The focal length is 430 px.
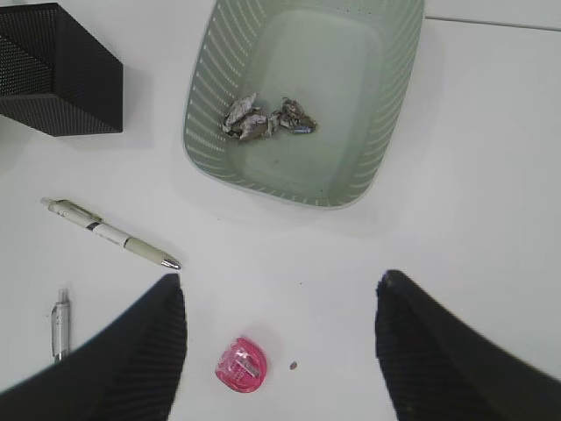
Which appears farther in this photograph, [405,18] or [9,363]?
[9,363]

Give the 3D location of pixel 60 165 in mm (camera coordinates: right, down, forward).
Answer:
(-216, -27, 423)

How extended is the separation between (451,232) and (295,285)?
14.6 cm

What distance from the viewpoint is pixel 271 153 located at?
403 mm

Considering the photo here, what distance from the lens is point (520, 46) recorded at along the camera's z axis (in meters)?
0.398

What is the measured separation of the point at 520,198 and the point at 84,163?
1.326ft

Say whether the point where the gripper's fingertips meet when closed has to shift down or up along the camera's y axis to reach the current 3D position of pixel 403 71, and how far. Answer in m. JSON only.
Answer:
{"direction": "up", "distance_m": 0.123}

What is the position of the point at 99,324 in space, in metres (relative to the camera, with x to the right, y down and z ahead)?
(-0.168, 0.121, 0.398)

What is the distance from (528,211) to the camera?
37.9 cm

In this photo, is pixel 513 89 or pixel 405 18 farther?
pixel 513 89

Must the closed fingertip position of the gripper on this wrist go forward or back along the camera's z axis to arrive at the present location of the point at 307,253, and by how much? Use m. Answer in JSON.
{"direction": "forward", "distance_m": 0.270}

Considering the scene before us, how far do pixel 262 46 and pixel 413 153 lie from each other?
0.579ft

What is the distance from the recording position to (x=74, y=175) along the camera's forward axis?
0.420 m

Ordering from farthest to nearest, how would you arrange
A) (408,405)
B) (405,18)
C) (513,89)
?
1. (513,89)
2. (405,18)
3. (408,405)

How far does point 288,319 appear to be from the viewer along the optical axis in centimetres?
38.5

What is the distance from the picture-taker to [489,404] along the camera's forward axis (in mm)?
62

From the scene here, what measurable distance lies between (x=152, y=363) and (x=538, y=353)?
377 millimetres

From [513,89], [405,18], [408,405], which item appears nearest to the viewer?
[408,405]

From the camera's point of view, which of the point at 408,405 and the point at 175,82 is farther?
the point at 175,82

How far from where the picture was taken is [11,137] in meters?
0.431

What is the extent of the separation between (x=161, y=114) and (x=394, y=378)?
1.210 feet

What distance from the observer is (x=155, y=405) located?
95mm

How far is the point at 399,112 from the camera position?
1.020 feet

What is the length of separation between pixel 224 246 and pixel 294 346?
108mm

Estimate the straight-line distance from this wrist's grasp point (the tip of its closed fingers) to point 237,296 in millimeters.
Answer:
281

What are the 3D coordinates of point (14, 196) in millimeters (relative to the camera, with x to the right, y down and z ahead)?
(-261, 3, 423)

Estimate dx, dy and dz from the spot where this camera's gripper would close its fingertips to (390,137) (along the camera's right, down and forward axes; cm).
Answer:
(7.9, -6.6, 18.8)
